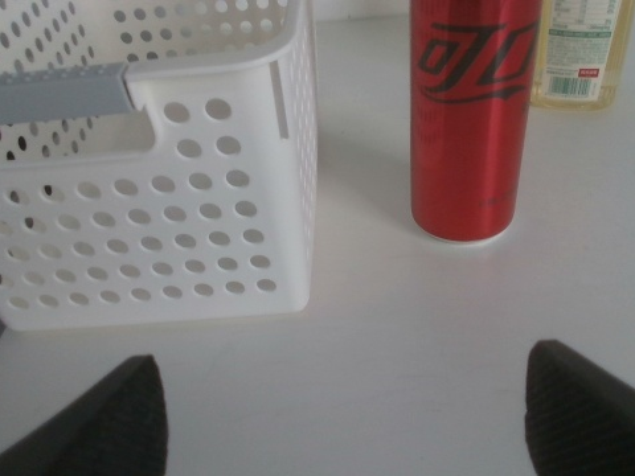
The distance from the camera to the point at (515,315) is 283 millimeters.
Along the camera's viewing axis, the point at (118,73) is 204 millimeters out.
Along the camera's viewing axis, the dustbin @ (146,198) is 248 millimeters out.
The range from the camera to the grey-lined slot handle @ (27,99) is 210 millimeters.
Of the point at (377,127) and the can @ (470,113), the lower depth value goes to the can @ (470,113).
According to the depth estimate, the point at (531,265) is 309 millimeters from the camera.
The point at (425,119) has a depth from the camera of 280 millimeters.
